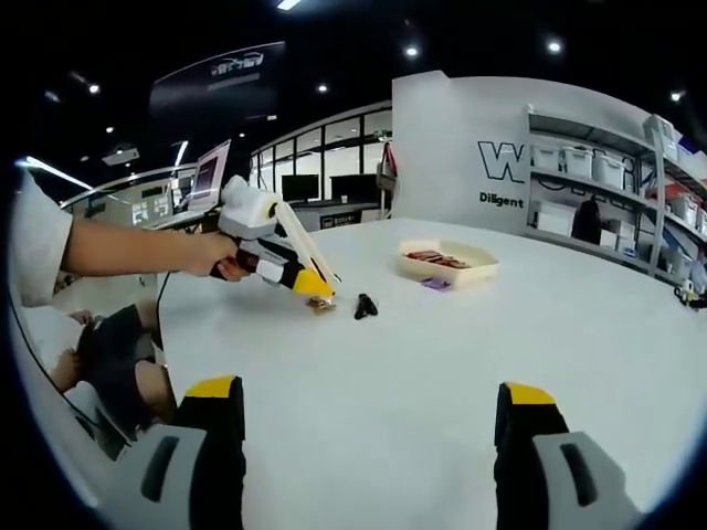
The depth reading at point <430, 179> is 2.53m.
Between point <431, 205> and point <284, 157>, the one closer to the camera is point <431, 205>.
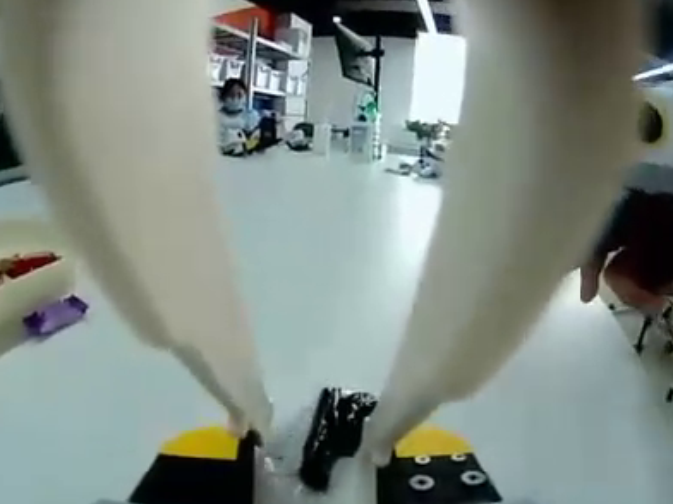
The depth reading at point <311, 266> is 0.30m.
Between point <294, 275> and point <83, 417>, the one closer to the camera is point <83, 417>.
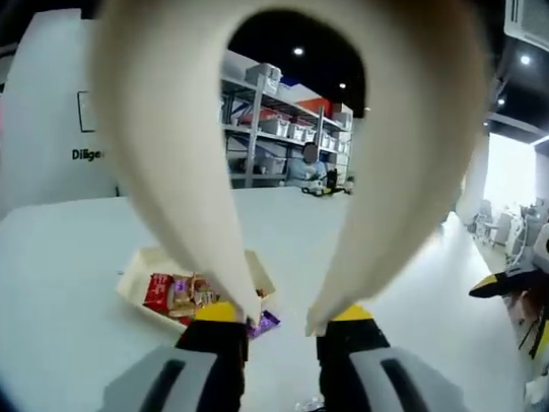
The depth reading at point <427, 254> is 0.46m.
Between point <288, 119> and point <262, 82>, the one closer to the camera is point <262, 82>.
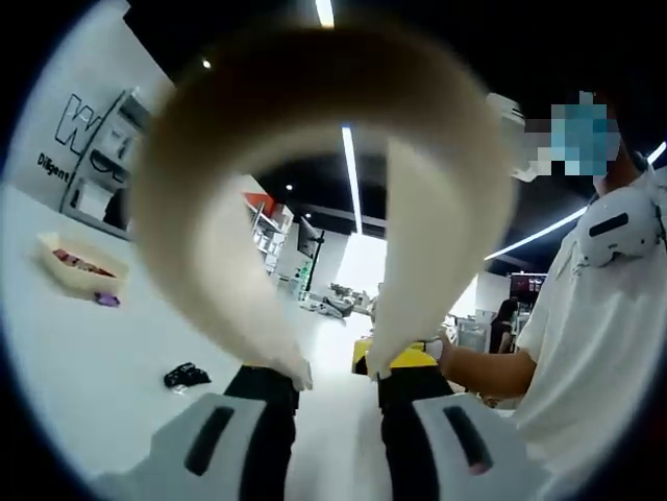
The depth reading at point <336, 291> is 4.09m.
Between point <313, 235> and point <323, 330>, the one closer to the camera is point <323, 330>.
